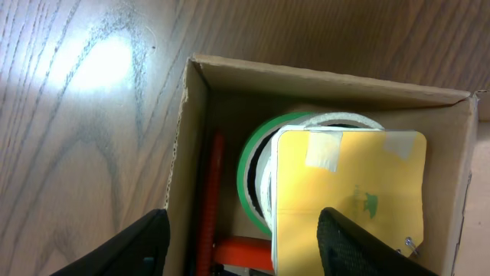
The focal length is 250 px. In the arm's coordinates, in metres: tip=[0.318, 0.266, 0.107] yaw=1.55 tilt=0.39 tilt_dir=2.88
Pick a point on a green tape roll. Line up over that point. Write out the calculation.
Green tape roll: at (253, 160)
Spot straight below the gripper: (230, 171)
Offset right in the image ≈ 0.012 m
Offset up in the image ≈ 0.017 m
Image right, in the arm's axes = (cos(yaw), sin(yaw)) = (cos(1.55), sin(1.55)) = (0.021, 1.000)
Image up, in the arm's axes = (-sin(yaw), cos(yaw)) = (-1.000, 0.021)
Move = offset right × image right + offset up × image up = 0.012 × (0.021, 1.000) + 0.017 × (-1.000, 0.021) = (-0.017, 0.012) m
New position = tip + move = (0.318, 0.266) + (-0.017, 0.012) = (0.301, 0.278) m
Length of the move = √((-0.017)² + 0.012²) = 0.021 m
Lined up already (within 0.02 m)? 0.021 ≥ 0.02, so no
